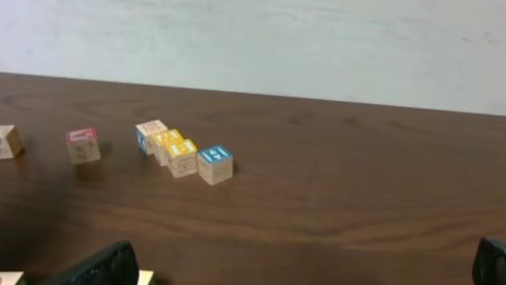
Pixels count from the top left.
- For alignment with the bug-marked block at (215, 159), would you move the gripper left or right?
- Horizontally, the bug-marked block at (215, 159) is offset from the gripper to the left.
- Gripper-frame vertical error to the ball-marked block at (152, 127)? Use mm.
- The TCP, moving up or down in the gripper's own frame to center on the ball-marked block at (152, 127), needs to go 86 millimetres down.
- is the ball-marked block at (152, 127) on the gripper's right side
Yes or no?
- no
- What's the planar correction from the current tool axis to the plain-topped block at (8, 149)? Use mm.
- To center the plain-topped block at (8, 149) on the tool axis, the gripper moves 334 millimetres to the left and 96 millimetres down.
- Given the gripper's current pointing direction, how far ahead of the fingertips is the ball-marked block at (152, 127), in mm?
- To be level with the ball-marked block at (152, 127), the gripper must still advance 319 millimetres.
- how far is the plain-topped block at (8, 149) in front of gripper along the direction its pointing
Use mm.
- The fingertips would draw even with the plain-topped block at (8, 149) after a forward move of 274 millimetres.
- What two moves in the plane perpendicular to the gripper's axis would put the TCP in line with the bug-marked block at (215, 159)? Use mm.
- The sideways and vertical offset from the gripper's axis to the bug-marked block at (215, 159) is 93 millimetres to the left and 101 millimetres down.
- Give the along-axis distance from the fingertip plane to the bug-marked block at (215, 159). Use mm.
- Along the gripper's pointing direction, the bug-marked block at (215, 159) lies ahead of the fingertips by 263 millimetres.
